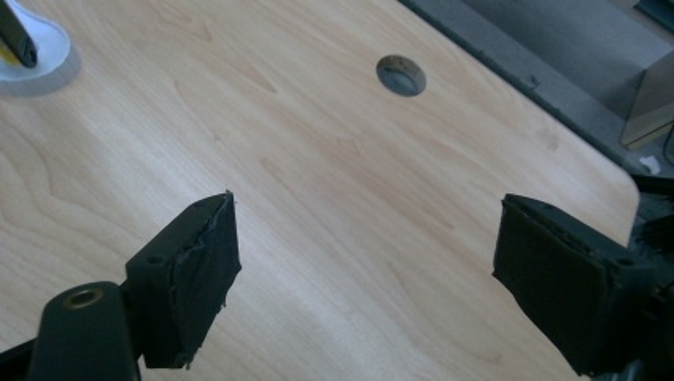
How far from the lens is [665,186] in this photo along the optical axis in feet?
4.019

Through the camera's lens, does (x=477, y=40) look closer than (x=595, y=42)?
Yes

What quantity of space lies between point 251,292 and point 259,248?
2.8cm

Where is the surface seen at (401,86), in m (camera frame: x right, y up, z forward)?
(0.060, 0.096, 0.319)

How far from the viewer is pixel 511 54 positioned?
4.612 ft

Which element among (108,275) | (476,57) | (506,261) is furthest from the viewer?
(476,57)

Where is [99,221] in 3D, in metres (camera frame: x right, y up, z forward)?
(-0.143, -0.019, 0.207)

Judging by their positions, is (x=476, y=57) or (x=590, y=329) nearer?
(x=590, y=329)

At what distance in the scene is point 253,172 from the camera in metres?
0.245

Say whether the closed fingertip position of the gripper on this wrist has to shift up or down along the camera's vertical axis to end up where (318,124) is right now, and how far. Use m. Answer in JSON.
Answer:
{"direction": "up", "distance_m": 0.059}

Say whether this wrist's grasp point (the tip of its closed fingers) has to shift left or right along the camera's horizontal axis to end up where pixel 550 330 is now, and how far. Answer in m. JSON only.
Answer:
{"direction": "right", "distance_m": 0.039}

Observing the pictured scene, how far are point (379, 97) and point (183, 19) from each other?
0.580ft

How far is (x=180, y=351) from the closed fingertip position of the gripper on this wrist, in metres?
0.065

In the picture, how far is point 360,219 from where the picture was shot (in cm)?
25.1

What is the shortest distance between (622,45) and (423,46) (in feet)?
6.369

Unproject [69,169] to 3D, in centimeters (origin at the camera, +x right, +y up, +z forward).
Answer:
(-16.8, 1.3, 21.5)

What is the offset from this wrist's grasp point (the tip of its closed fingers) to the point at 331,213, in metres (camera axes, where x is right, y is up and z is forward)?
(-0.012, -0.010, 0.135)

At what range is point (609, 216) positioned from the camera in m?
0.313

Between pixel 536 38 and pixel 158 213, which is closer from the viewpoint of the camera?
pixel 158 213

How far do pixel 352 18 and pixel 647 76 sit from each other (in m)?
1.940

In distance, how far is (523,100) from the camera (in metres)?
0.350

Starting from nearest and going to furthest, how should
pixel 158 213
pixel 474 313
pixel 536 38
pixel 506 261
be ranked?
pixel 506 261
pixel 158 213
pixel 474 313
pixel 536 38

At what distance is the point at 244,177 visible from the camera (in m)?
0.242

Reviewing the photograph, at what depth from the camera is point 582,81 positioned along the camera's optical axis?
1.464m

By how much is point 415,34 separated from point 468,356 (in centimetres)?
29.7

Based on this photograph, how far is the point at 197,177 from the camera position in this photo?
9.20 inches

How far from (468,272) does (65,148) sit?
28.7cm
